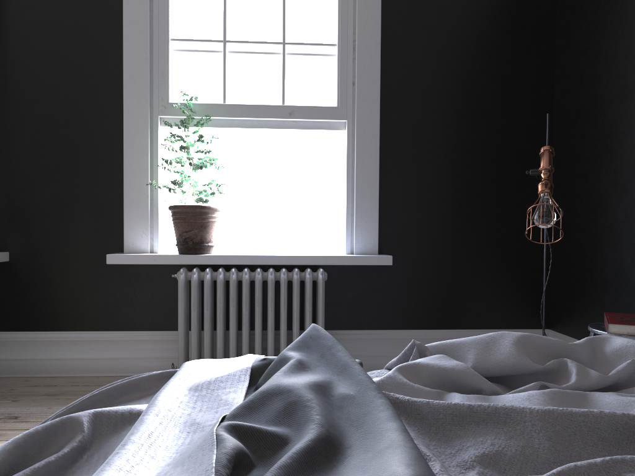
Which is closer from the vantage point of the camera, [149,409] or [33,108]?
[149,409]

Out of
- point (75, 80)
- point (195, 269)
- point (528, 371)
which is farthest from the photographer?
point (75, 80)

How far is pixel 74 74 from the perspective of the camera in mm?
4004

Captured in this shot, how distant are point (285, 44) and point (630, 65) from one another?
89.6 inches

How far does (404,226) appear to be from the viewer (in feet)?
13.8

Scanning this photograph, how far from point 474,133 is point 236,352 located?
2428mm

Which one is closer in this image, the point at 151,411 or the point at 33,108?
the point at 151,411

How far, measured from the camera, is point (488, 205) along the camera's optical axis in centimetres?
426

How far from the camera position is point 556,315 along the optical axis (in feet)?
13.8

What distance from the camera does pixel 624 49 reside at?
3.41 m

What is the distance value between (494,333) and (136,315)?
3192 millimetres

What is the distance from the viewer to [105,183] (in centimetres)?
404

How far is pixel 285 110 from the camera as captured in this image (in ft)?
13.2

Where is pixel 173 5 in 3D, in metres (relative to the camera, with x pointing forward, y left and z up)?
(3.95, 1.04, 1.75)

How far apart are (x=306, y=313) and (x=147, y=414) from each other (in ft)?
8.86

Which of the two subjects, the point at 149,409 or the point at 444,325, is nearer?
the point at 149,409

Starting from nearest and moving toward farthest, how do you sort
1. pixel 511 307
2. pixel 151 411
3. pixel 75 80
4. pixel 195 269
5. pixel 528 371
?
pixel 151 411 → pixel 528 371 → pixel 195 269 → pixel 75 80 → pixel 511 307

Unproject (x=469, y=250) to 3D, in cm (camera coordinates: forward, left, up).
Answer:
(426, -117, -1)

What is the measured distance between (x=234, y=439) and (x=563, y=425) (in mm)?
613

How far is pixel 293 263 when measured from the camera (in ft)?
12.7

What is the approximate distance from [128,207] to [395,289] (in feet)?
6.77

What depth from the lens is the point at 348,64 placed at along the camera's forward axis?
159 inches

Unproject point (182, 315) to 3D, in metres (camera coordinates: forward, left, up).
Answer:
(3.74, 0.92, -0.45)
